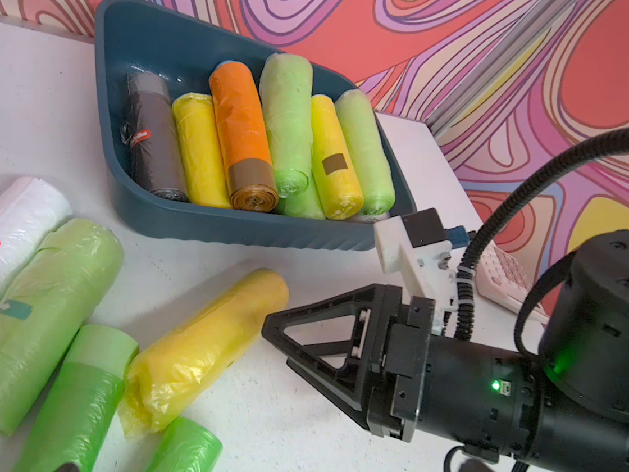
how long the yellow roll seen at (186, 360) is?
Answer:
165mm
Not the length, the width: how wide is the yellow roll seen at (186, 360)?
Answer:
45mm
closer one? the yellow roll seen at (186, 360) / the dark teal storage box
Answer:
the yellow roll
